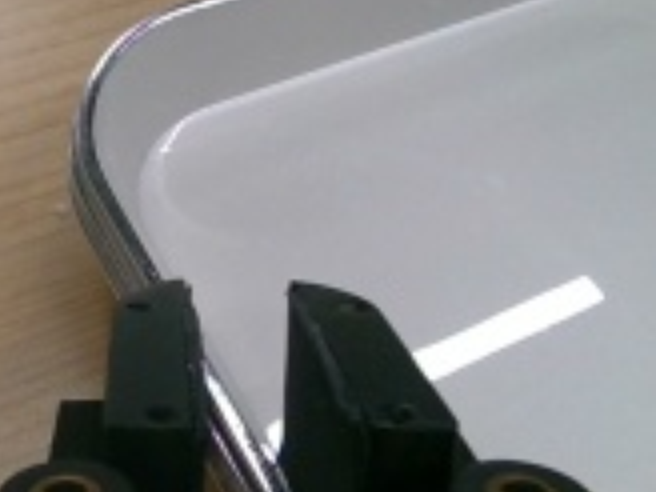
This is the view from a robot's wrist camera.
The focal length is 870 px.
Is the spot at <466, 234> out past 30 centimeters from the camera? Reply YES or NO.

NO.

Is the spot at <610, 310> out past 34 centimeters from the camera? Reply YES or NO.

NO.

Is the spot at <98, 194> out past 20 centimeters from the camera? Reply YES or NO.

NO.

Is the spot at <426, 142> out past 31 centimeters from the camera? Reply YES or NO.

NO.

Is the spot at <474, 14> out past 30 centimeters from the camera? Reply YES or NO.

NO.

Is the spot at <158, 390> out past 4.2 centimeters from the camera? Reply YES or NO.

YES.

